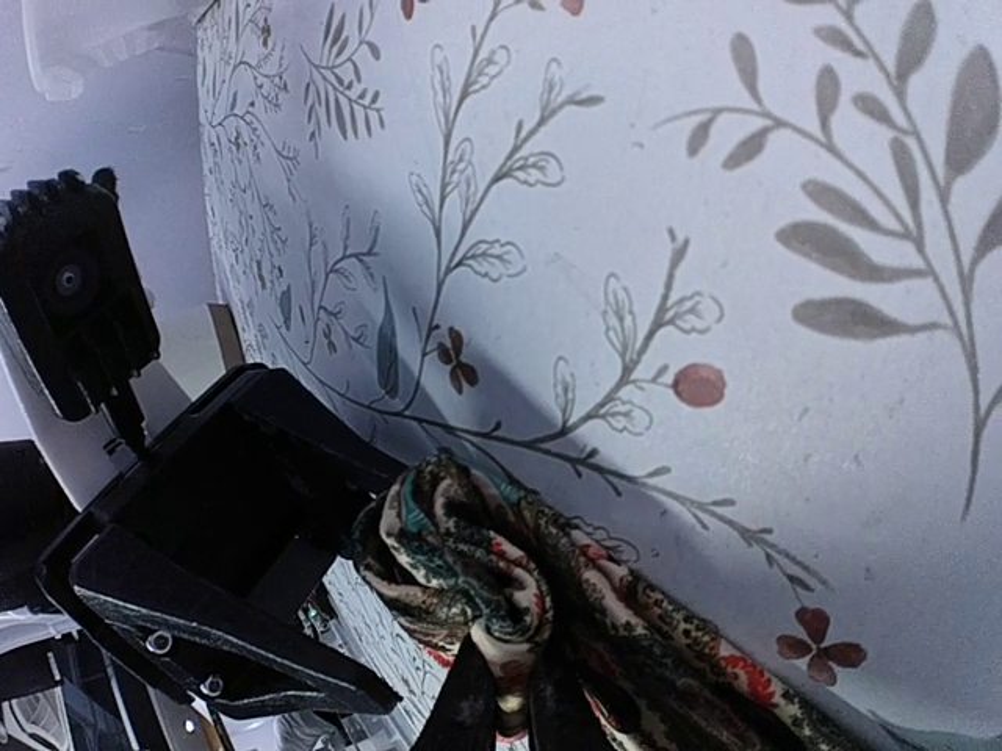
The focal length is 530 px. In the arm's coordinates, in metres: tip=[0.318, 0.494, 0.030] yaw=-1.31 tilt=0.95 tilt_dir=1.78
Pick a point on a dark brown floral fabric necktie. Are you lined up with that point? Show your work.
Dark brown floral fabric necktie: pixel (464, 551)
Spot straight below the gripper: (510, 644)
Offset right in the picture ≈ -0.004 m
Offset up in the picture ≈ 0.025 m
Picture right, in the arm's axes = (cos(yaw), sin(yaw)) = (cos(-1.31), sin(-1.31)) = (0.258, -0.966)
Picture up, in the arm's axes = (-sin(yaw), cos(yaw)) = (0.966, 0.258)
Move = offset right × picture right + offset up × picture up = -0.004 × (0.258, -0.966) + 0.025 × (0.966, 0.258) = (0.023, 0.010) m
Target = tip + move = (0.318, 0.494) + (0.023, 0.010) = (0.341, 0.504) m
Distance to move = √(0.023² + 0.010²) = 0.025 m
Lined up (within 0.02 m)? 0.025 ≥ 0.02, so no
